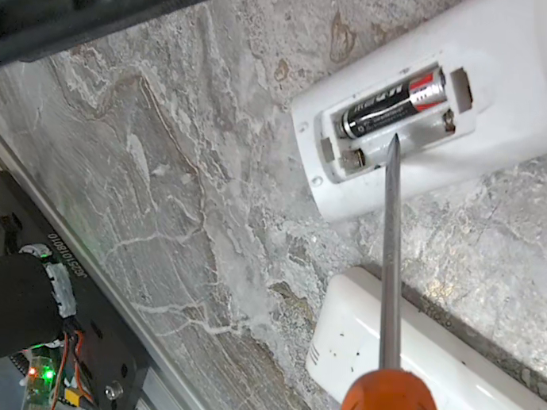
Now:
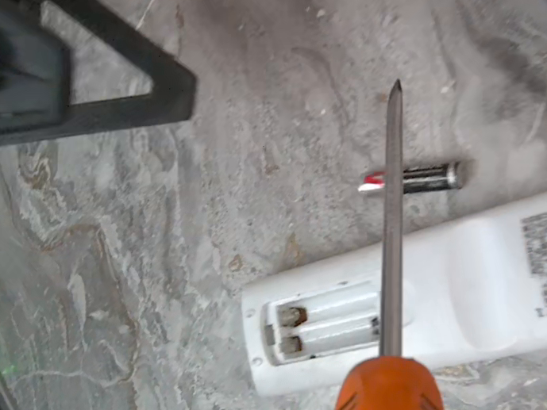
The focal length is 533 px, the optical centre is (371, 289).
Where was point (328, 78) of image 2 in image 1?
out of view
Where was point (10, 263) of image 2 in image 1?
[72, 140]
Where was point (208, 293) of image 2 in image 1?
[259, 114]
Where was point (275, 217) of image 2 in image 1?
out of view
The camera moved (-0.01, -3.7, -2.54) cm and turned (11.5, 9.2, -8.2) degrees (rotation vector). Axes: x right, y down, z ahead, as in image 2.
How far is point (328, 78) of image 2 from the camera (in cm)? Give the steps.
Match in image 1: out of view, so can't triangulate
Depth by eye: about 23.6 cm
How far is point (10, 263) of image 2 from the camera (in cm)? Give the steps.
Match in image 1: (72, 140)
Lens distortion: small, but non-square pixels can throw off triangulation
Depth by eye: about 34.3 cm
